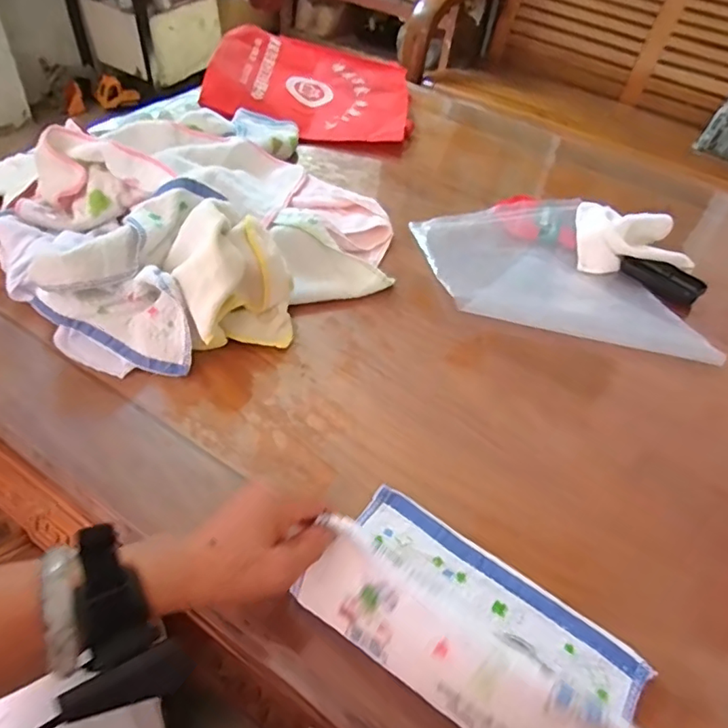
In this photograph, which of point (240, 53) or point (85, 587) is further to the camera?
point (240, 53)

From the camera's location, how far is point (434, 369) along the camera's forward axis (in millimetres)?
627

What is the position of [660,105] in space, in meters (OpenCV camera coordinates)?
(0.930, -0.811, 1.702)

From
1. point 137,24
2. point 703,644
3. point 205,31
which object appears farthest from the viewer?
point 205,31

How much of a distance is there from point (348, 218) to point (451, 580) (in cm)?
51.6

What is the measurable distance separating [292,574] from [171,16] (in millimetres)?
1998

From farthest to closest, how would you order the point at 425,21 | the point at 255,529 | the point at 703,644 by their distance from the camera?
the point at 425,21, the point at 703,644, the point at 255,529

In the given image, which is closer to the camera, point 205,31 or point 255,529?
point 255,529

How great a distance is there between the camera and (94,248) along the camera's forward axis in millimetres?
559

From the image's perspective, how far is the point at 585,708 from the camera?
326mm

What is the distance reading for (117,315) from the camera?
0.603 metres

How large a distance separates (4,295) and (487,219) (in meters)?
0.653

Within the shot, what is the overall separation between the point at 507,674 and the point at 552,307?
0.489 m

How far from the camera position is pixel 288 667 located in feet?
1.641

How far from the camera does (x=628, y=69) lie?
1.697 m

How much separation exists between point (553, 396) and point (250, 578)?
0.412 meters

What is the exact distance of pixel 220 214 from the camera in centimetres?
55.4

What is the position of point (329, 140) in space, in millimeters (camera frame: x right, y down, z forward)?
(-64, -408, 989)

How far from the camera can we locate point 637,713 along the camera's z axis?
412mm

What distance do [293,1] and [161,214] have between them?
1.825m

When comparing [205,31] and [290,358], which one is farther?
[205,31]

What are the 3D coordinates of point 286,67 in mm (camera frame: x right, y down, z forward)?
(-152, -586, 1072)

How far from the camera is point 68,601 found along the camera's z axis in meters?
0.299
